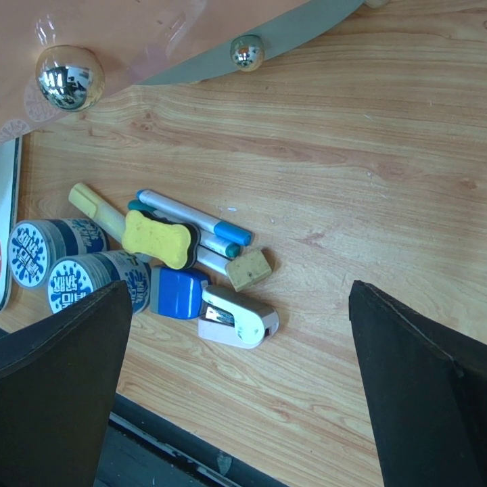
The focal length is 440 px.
Q: is the chrome knob at (x=70, y=72) less than 0.89 cm across
1. Yes 2. No
A: 2
Q: If the yellow eraser at (x=166, y=241) is the reference, is the chrome knob at (x=70, y=72) closer to the camera or farther away?
1. closer 2. farther
A: 1
Q: If the chrome knob at (x=70, y=72) were slid to the yellow eraser at (x=166, y=241), which way would it move in the image, down or up?
1. down 2. up
A: 1
Q: which way would the chrome knob at (x=70, y=72) have to go, left or right, to be in the middle of the frame horizontally?
1. left 2. right
A: 2
